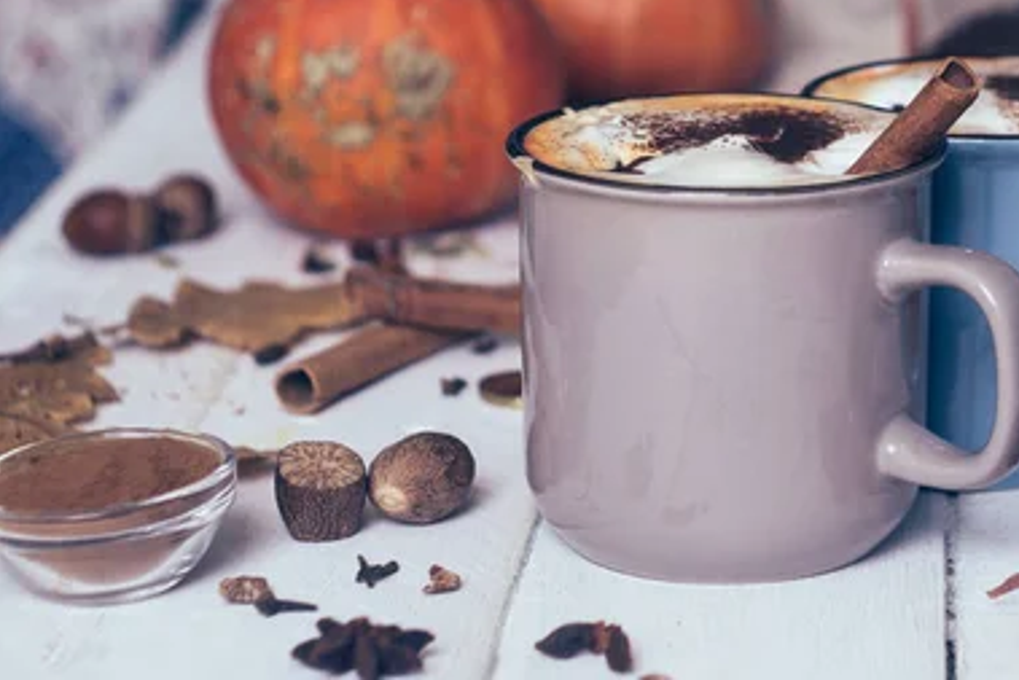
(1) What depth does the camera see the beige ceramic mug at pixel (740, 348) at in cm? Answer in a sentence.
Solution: The beige ceramic mug at pixel (740, 348) is at a depth of 60.6cm.
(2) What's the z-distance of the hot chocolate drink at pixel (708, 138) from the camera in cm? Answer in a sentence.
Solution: The distance from the camera to the hot chocolate drink at pixel (708, 138) comes out to 63.8cm.
